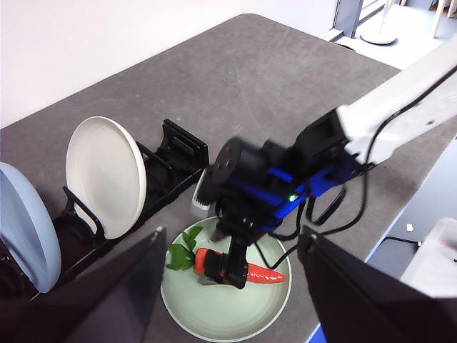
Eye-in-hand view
<question>The distance from the gripper fingertips to the carrot at (259, 274) is what?
a: 39.2 cm b: 83.6 cm</question>
<answer>a</answer>
